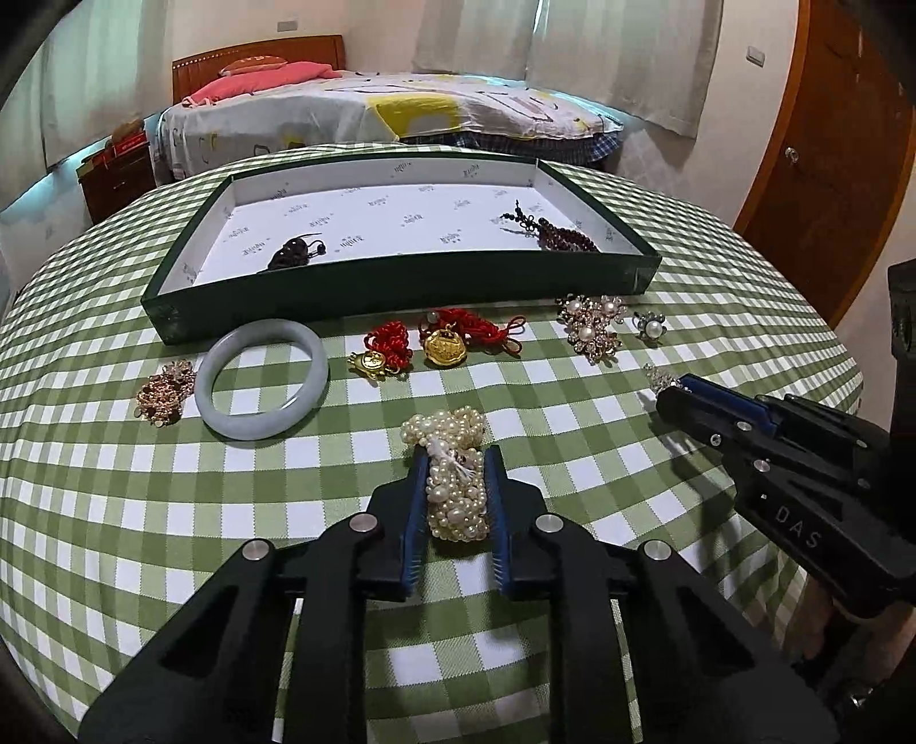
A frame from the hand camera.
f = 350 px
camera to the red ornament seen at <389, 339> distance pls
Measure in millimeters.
It's roughly 162 mm from the lens.
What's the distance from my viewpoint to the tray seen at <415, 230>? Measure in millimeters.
Roughly 254 mm from the viewpoint.
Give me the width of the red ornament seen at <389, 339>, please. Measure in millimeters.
22 mm, roughly.
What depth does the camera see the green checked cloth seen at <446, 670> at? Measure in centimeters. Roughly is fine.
8 cm or so.
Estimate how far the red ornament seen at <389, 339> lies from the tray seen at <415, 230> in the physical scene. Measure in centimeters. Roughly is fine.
Around 13 cm.
